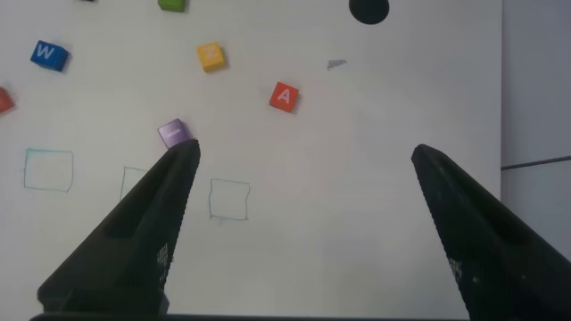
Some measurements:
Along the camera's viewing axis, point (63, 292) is 6.4 centimetres out.
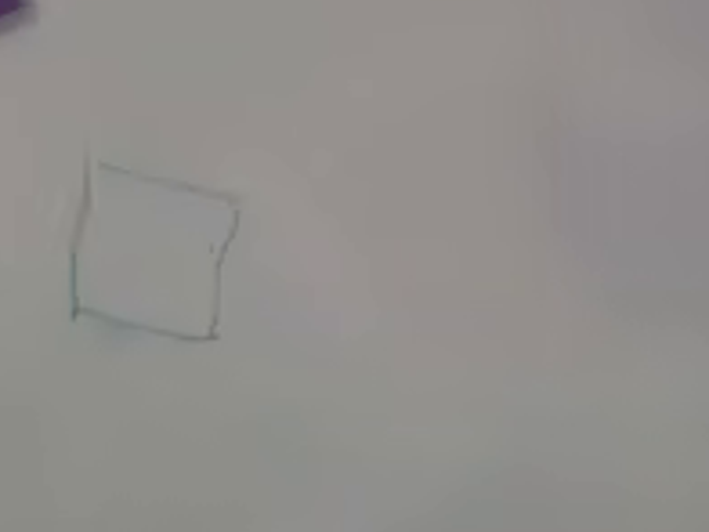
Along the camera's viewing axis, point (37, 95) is 37.1 centimetres out.
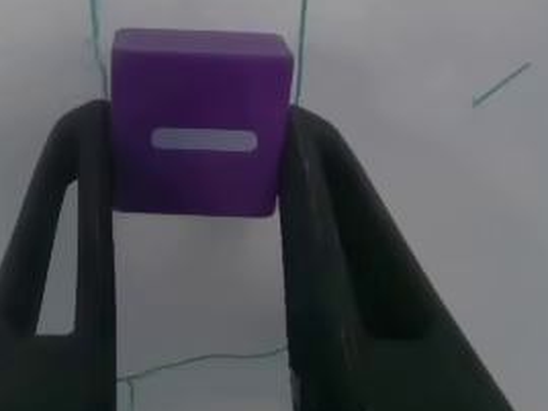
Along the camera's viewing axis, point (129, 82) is 10.3 centimetres out.
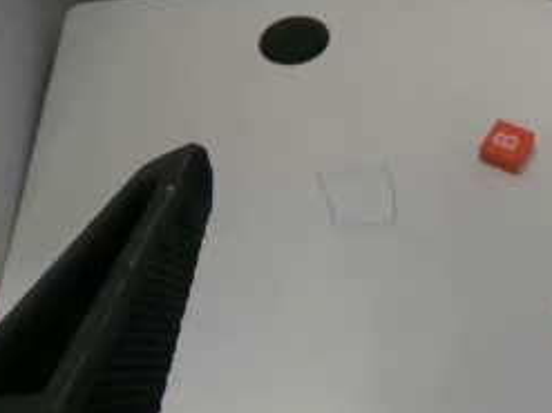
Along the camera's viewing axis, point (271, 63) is 59.7 centimetres out.
